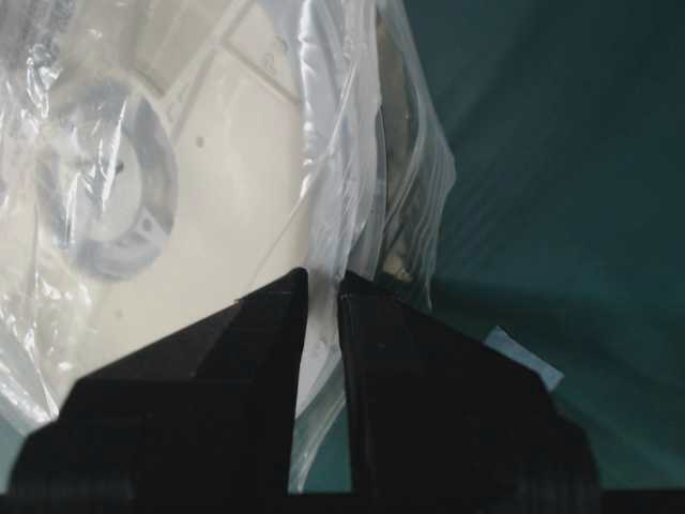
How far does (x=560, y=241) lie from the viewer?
0.144m

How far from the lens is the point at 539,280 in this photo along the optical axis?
0.148m

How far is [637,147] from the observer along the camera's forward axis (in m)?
0.134

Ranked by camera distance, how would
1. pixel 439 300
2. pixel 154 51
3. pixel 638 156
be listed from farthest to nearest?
pixel 154 51 → pixel 439 300 → pixel 638 156

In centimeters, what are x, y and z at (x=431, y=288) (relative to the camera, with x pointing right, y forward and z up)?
(2.3, 17.0, -0.6)

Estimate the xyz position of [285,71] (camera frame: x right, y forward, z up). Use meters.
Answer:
(-0.013, 0.177, 0.050)

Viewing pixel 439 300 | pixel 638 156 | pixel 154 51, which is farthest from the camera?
pixel 154 51

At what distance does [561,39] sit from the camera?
13.7 cm

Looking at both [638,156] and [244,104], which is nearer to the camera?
[638,156]

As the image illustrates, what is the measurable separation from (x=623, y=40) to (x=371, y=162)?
62 millimetres

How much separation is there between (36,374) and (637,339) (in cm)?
17.7

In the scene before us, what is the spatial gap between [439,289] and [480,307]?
0.014 metres

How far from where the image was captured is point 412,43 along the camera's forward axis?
0.538ft

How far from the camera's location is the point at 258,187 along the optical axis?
0.185 metres

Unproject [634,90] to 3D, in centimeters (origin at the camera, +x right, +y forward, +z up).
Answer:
(5.7, 13.3, 3.4)

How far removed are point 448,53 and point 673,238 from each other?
0.194 ft

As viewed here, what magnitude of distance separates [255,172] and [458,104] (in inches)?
2.36

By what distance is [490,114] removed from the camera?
147 mm

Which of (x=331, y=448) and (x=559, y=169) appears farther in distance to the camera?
(x=331, y=448)

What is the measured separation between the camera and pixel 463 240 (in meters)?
0.154

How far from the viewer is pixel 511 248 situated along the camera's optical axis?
14.9 centimetres

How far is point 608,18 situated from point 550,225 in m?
0.041

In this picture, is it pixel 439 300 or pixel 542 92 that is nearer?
pixel 542 92
